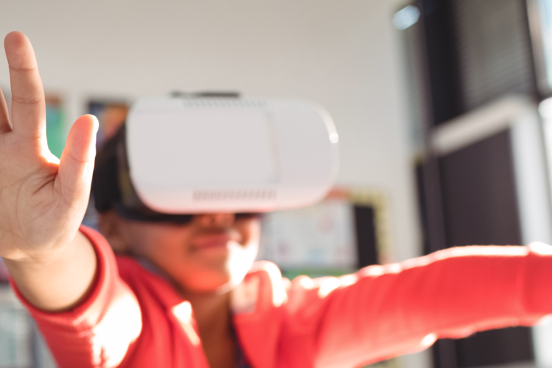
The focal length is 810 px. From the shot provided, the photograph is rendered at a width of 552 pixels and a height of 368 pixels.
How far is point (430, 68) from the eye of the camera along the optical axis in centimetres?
480

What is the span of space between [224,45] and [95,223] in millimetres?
3126

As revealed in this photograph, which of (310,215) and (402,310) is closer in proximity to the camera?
(402,310)

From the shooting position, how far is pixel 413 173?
467 cm

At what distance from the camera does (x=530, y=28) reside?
14.0ft

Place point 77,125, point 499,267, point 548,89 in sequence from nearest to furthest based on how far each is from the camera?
point 77,125 → point 499,267 → point 548,89

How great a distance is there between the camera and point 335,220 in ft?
14.1

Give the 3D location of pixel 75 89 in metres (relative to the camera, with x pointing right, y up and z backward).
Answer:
(-0.91, 0.43, -3.74)

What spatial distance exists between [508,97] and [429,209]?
30.2 inches

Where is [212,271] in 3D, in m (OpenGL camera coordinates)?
(-0.08, -0.11, -0.98)

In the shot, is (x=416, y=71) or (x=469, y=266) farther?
(x=416, y=71)

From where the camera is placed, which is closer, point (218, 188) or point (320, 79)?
point (218, 188)

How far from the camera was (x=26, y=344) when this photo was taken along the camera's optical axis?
353 centimetres

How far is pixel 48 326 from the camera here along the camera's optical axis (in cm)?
74

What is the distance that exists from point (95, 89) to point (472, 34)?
7.22ft

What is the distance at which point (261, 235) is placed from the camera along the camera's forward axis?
161 inches

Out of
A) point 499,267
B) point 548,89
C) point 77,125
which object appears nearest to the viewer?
point 77,125

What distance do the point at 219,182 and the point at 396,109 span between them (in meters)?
4.04

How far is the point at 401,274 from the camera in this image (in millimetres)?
1021

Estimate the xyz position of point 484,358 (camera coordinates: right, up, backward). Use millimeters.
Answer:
(1135, -945, -4327)

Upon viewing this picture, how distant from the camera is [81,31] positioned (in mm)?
3626

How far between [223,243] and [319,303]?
0.18m

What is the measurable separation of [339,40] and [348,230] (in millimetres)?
1023
